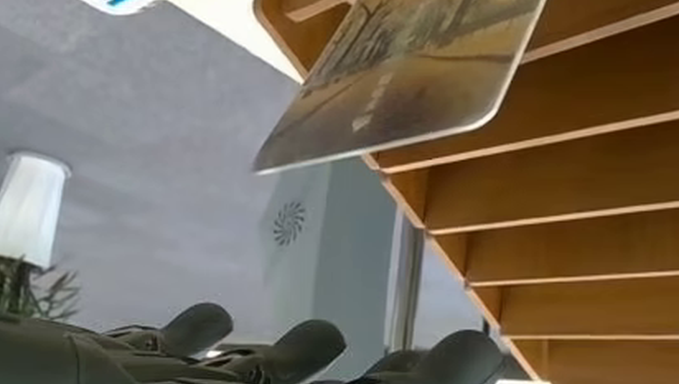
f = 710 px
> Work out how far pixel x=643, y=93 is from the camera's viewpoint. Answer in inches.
6.3 in
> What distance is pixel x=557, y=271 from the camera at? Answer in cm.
20.9 cm
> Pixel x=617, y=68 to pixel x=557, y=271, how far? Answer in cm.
6.7 cm
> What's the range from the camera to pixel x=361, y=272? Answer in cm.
136.5 cm
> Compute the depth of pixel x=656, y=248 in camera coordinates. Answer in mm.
195 mm
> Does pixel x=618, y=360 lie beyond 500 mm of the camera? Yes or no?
no
